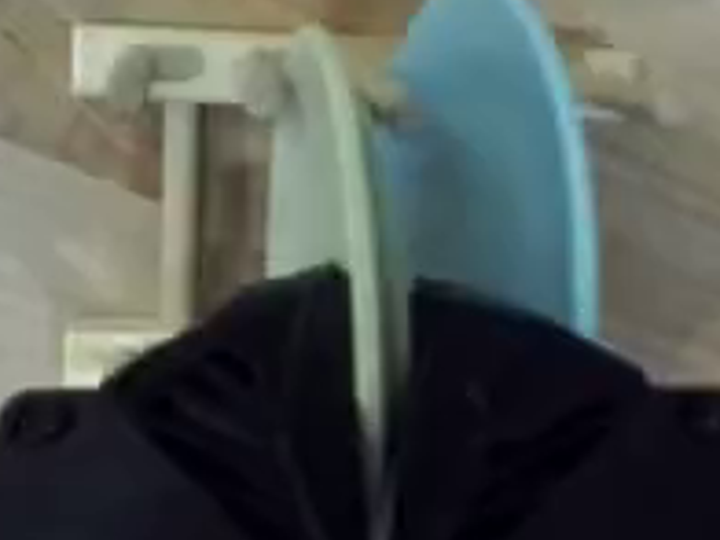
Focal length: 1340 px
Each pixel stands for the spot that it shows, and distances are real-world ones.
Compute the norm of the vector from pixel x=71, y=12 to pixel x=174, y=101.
about 3.1 cm
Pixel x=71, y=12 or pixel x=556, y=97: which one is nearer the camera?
pixel x=556, y=97
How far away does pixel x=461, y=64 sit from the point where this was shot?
about 24.5 cm
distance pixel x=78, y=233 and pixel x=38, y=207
about 1.1 cm
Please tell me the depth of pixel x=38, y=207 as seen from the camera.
about 30.5 cm
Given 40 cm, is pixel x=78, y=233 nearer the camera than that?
yes
